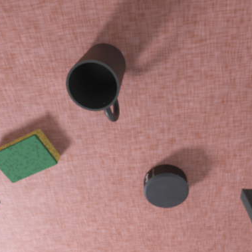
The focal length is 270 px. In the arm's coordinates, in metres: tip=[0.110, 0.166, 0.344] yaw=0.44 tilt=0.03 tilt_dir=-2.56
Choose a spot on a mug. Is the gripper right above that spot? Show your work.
Mug: at (98, 80)
Where the gripper would land: (140, 39)
Gap right in the image ≈ -0.071 m
Gap up in the image ≈ -0.061 m
Image right, in the arm's axes = (cos(yaw), sin(yaw)) = (cos(0.44), sin(0.44)) = (0.905, 0.426)
Image up, in the arm's axes = (-sin(yaw), cos(yaw)) = (-0.426, 0.905)
Move = gap right · image right + gap up · image up = -0.071 · (0.905, 0.426) + (-0.061) · (-0.426, 0.905) = (-0.038, -0.085) m
Target = tip + move = (0.110, 0.166) + (-0.038, -0.085) = (0.072, 0.081) m
Distance to move = √((-0.038)² + (-0.085)²) = 0.093 m
Lined up (within 0.02 m)? 0.093 ≥ 0.02, so no
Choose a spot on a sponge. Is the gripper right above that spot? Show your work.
Sponge: at (25, 156)
Where the gripper would land: (140, 39)
Gap right in the image ≈ -0.211 m
Gap up in the image ≈ -0.193 m
Image right, in the arm's axes = (cos(yaw), sin(yaw)) = (cos(0.44), sin(0.44)) = (0.905, 0.426)
Image up, in the arm's axes = (-sin(yaw), cos(yaw)) = (-0.426, 0.905)
Move = gap right · image right + gap up · image up = -0.211 · (0.905, 0.426) + (-0.193) · (-0.426, 0.905) = (-0.109, -0.265) m
Target = tip + move = (0.110, 0.166) + (-0.109, -0.265) = (0.001, -0.099) m
Distance to move = √((-0.109)² + (-0.265)²) = 0.287 m
Lined up (within 0.02 m)? 0.287 ≥ 0.02, so no
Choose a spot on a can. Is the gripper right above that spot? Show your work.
Can: at (165, 186)
Where the gripper would land: (140, 39)
Gap right in the image ≈ 0.040 m
Gap up in the image ≈ -0.254 m
Image right, in the arm's axes = (cos(yaw), sin(yaw)) = (cos(0.44), sin(0.44)) = (0.905, 0.426)
Image up, in the arm's axes = (-sin(yaw), cos(yaw)) = (-0.426, 0.905)
Move = gap right · image right + gap up · image up = 0.040 · (0.905, 0.426) + (-0.254) · (-0.426, 0.905) = (0.144, -0.213) m
Target = tip + move = (0.110, 0.166) + (0.144, -0.213) = (0.254, -0.047) m
Distance to move = √(0.144² + (-0.213)²) = 0.257 m
Lined up (within 0.02 m)? 0.257 ≥ 0.02, so no
